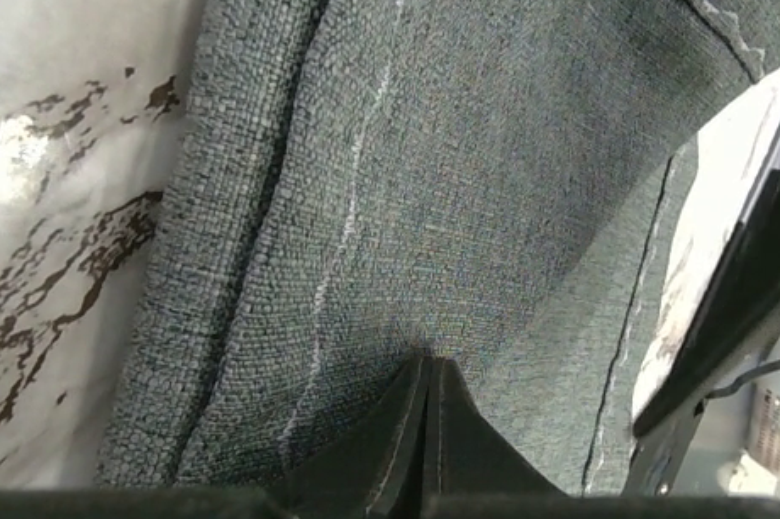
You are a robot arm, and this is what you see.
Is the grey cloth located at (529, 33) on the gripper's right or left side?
right
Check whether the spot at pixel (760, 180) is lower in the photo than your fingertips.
no
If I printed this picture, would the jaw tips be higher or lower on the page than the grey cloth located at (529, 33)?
lower
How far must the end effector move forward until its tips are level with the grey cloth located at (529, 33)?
~2.1 in
